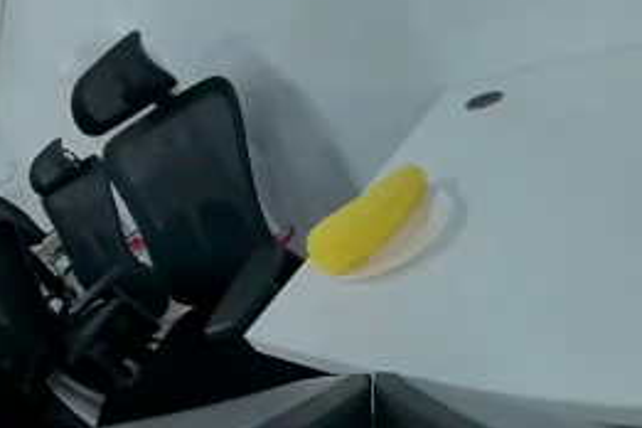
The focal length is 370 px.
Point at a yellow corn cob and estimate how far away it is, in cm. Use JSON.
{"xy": [345, 237], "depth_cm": 34.6}
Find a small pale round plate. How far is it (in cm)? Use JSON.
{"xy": [421, 229], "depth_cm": 36.4}
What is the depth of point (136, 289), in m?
1.319
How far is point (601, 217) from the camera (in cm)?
27.2
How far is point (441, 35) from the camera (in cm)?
71.3
